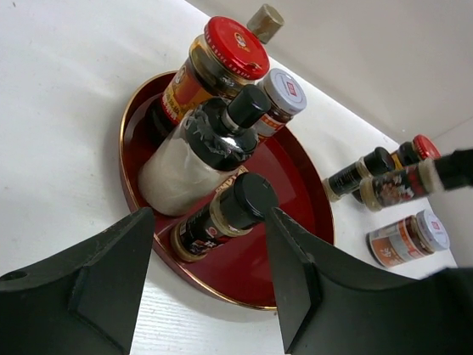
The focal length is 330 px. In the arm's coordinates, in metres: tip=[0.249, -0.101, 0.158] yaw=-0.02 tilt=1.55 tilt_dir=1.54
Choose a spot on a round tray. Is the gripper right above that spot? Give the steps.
Round tray: at (233, 274)
Going straight down, the gripper lands at: (93, 300)
Offset right in the picture ≈ 0.128 m
Offset up in the picture ≈ 0.049 m
Picture right, in the arm's axes = (cos(yaw), sin(yaw)) = (cos(-0.02), sin(-0.02)) = (1.000, -0.020)
Picture up, in the arm's axes = (-sin(yaw), cos(yaw)) = (0.020, 1.000)
Move = offset right · picture right + offset up · picture up = 0.128 · (1.000, -0.020) + 0.049 · (0.020, 1.000) = (0.129, 0.046) m
Goal = tip + move = (0.249, -0.101) + (0.129, 0.046) = (0.378, -0.055) m
Distance to move = √(0.129² + 0.046²) = 0.137 m
Lined up (within 0.02 m)? 0.137 ≥ 0.02, so no
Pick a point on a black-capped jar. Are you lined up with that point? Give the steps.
Black-capped jar: at (240, 205)
Going straight down, the gripper lands at: (93, 300)
Offset right in the picture ≈ 0.057 m
Offset up in the picture ≈ 0.050 m
Picture right, in the arm's axes = (cos(yaw), sin(yaw)) = (cos(-0.02), sin(-0.02)) = (1.000, -0.020)
Picture up, in the arm's axes = (-sin(yaw), cos(yaw)) = (0.020, 1.000)
Move = offset right · picture right + offset up · picture up = 0.057 · (1.000, -0.020) + 0.050 · (0.020, 1.000) = (0.058, 0.049) m
Goal = tip + move = (0.249, -0.101) + (0.058, 0.049) = (0.307, -0.052) m
Distance to move = √(0.058² + 0.049²) = 0.076 m
Lined up (within 0.02 m)? 0.076 ≥ 0.02, so no
